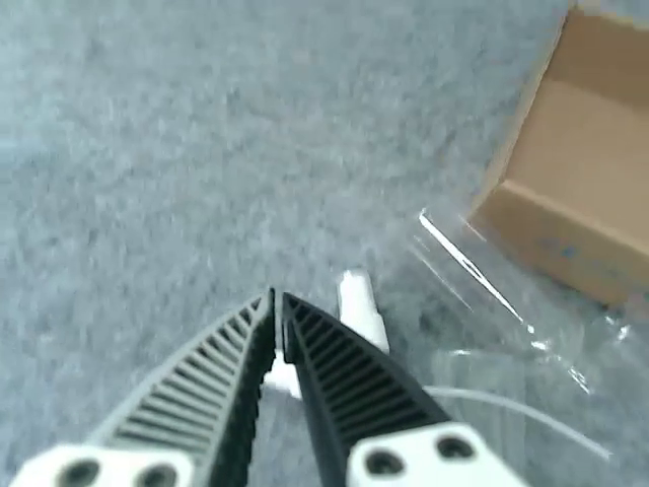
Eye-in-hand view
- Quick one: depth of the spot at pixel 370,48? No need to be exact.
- 0.35 m
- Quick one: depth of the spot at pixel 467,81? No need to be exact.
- 0.34 m
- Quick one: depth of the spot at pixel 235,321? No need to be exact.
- 0.11 m
